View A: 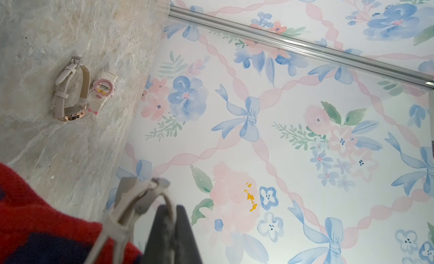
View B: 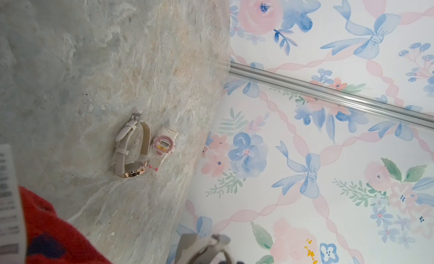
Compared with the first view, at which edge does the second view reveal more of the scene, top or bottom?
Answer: top
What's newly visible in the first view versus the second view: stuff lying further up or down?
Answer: down
